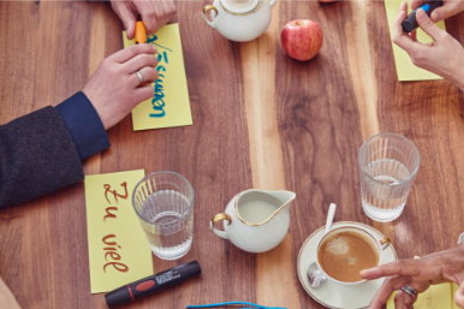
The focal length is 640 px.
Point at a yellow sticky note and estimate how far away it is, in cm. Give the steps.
Position in the image: (114, 232)
Endpoints: (111, 173), (119, 286)
Size in pixels = sqrt((119 - 111)^2 + (286 - 173)^2) = 113 px
True size: about 17.5 cm
Distance from the camera = focal length * true size / size in pixels = 640 * 17.5 / 113 = 99.1 cm
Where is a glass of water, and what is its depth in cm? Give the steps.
Position in the image: (165, 213)
Endpoints: (158, 172), (173, 259)
Size in pixels = sqrt((173 - 158)^2 + (259 - 172)^2) = 88 px
True size: about 13.5 cm
Distance from the camera = focal length * true size / size in pixels = 640 * 13.5 / 88 = 98.2 cm
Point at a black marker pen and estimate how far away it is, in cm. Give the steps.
Position in the image: (152, 284)
Endpoints: (106, 301), (200, 266)
Size in pixels = sqrt((200 - 106)^2 + (301 - 266)^2) = 100 px
True size: about 14.6 cm
Distance from the camera = focal length * true size / size in pixels = 640 * 14.6 / 100 = 93.4 cm
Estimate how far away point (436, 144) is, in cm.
105.3
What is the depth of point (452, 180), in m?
1.024
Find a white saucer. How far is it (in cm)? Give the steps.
Position in the image: (333, 289)
Endpoints: (297, 257), (378, 289)
Size in pixels = sqrt((378 - 297)^2 + (289 - 257)^2) = 87 px
True size: about 12.6 cm
Distance from the camera = focal length * true size / size in pixels = 640 * 12.6 / 87 = 92.7 cm
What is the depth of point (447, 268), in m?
0.932
